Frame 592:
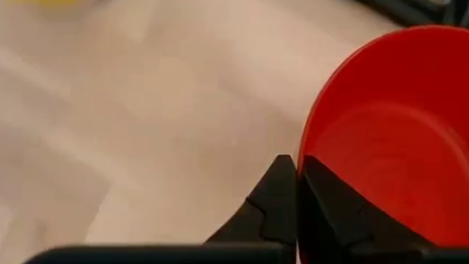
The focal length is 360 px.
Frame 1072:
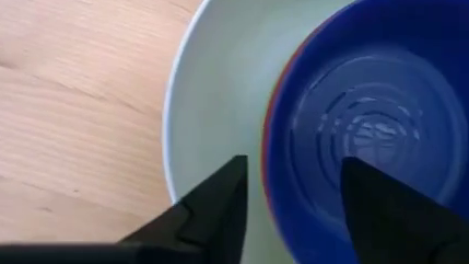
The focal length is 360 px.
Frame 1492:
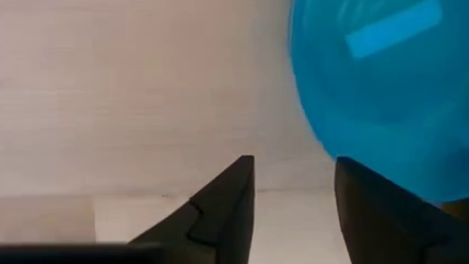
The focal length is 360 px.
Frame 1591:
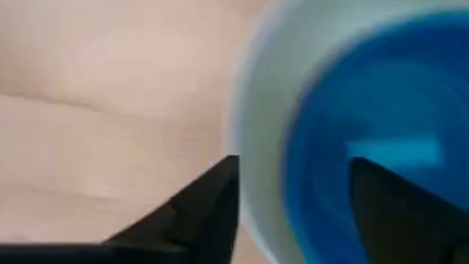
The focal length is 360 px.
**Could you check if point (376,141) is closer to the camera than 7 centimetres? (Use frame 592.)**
No

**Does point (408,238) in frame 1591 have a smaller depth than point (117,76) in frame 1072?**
Yes

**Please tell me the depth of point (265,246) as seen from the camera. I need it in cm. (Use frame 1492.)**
~17.7 centimetres

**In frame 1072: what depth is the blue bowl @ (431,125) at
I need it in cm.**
~14.9 centimetres

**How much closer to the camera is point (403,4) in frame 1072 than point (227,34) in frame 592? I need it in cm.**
13.5 centimetres

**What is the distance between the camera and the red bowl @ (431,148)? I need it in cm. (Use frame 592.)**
~14.2 centimetres

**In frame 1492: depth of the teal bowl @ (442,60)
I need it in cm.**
~14.4 centimetres

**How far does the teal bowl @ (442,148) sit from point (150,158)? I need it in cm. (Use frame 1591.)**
~14.7 centimetres

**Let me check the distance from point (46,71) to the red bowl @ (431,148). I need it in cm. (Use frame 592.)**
~24.6 centimetres

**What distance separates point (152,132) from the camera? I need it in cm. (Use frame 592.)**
~25.6 centimetres

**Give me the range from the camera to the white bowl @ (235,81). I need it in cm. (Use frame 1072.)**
~14.7 centimetres

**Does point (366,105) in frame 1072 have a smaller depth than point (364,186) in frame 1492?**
No

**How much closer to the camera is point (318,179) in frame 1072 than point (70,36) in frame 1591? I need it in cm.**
3.8 centimetres

